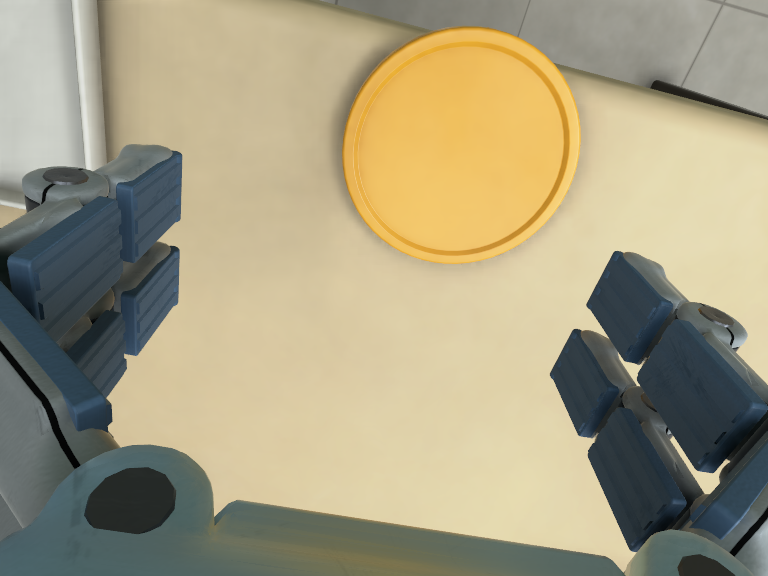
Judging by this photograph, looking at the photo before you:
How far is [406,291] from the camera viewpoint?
10.49 inches

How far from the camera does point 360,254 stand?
10.06 inches

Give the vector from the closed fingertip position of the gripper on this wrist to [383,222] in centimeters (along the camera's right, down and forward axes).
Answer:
(-0.2, -2.7, 8.9)

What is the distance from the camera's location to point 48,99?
0.21 meters

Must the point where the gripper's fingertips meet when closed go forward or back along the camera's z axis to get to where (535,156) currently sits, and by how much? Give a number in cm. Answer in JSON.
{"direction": "forward", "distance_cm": 7.3}

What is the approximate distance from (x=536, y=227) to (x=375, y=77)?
0.328 feet

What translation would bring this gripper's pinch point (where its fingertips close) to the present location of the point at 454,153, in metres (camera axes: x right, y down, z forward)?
(0.030, -0.056, 0.073)

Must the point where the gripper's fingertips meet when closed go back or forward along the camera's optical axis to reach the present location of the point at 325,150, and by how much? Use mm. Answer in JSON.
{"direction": "forward", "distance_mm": 80}

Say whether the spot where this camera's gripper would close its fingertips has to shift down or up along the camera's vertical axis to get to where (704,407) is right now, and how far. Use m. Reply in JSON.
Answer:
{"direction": "down", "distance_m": 0.027}

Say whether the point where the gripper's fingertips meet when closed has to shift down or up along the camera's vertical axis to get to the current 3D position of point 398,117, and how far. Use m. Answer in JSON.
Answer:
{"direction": "up", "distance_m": 0.069}

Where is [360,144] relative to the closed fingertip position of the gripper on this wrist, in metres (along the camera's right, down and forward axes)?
(-0.012, -0.059, 0.071)

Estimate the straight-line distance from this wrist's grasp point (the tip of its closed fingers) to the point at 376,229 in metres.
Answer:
0.09

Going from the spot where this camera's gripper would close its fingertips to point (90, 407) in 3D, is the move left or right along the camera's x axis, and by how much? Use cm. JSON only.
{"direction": "left", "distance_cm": 3.5}

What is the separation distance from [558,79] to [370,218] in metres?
0.10

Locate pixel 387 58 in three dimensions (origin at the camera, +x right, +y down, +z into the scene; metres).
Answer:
(0.001, -0.092, 0.201)

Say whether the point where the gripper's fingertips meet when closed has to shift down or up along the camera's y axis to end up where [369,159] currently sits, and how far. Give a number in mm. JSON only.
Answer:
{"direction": "up", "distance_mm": 53}

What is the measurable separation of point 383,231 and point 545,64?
98 mm

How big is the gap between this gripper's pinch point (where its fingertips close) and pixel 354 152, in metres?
0.09

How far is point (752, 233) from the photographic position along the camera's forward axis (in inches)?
9.76

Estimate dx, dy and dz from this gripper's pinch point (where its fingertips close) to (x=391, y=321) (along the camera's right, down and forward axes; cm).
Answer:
(0.3, 2.2, 12.8)
